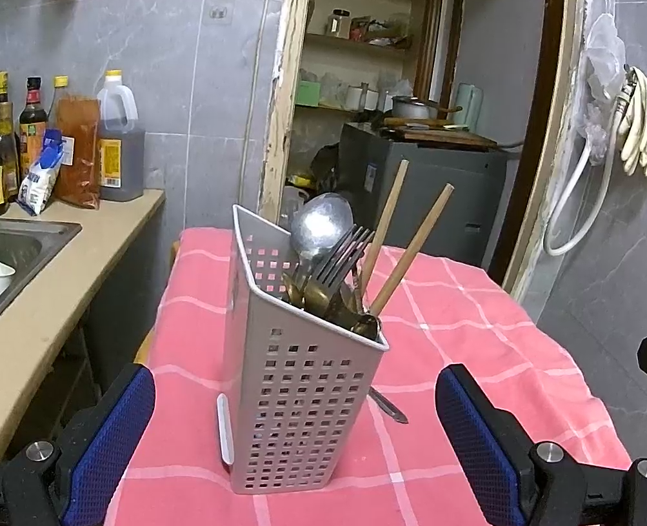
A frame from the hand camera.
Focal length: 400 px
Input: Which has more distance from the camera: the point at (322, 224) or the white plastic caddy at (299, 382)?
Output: the point at (322, 224)
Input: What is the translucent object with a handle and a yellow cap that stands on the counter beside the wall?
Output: It is a plastic jug containing a dark liquid.
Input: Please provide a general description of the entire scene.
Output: The photo shows a kitchen with grey tiled walls, in which a perforated plastic holder filled with utensils stands on a pink checked cloth between two blue-padded gripper fingers. To the left is a counter with a sink, bottles and packets. In the background, an opening with a worn frame reveals shelves and a dark cabinet with a pot on top.
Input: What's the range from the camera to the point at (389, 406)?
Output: about 33.9 centimeters
